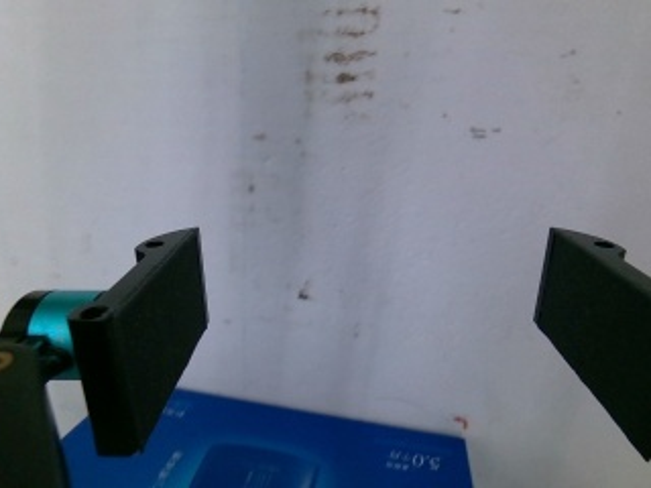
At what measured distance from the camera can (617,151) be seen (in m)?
0.236

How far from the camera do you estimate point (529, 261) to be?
0.259 metres

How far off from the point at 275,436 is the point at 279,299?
0.282 ft

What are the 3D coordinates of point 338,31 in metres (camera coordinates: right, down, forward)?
(0.007, -0.118, 0.244)

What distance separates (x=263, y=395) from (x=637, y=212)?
26.1 cm

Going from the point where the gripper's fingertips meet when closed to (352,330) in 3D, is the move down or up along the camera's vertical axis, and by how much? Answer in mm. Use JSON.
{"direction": "down", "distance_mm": 49}

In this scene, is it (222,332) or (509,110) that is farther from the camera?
(222,332)

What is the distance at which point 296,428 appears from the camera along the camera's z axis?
289mm

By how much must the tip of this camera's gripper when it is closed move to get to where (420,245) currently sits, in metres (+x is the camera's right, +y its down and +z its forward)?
(0.046, -0.007, 0.154)

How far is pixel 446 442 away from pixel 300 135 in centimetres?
22.0

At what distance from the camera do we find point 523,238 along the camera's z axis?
0.256 m

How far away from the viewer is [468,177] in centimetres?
25.3

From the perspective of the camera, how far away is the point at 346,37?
0.800ft

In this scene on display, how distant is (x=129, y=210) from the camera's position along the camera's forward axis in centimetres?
29.3

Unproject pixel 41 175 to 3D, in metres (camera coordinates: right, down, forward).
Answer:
(-0.190, -0.046, 0.298)

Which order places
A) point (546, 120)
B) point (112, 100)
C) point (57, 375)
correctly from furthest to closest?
point (112, 100) > point (546, 120) > point (57, 375)

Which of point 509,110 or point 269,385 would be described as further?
point 269,385

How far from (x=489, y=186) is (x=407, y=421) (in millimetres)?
167

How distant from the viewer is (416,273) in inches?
10.72

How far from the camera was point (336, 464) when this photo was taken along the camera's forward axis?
0.261 m

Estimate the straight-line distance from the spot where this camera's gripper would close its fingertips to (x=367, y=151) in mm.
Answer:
158

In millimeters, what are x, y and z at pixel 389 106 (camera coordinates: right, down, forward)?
(37, -78, 250)

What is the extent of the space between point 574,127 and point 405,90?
0.094m

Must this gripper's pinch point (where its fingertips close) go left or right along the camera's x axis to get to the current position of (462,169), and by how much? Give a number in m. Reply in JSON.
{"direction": "right", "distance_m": 0.067}

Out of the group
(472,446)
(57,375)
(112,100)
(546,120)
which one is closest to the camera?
(57,375)

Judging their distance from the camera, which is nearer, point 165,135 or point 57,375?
point 57,375

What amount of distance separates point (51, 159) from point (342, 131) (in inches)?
7.65
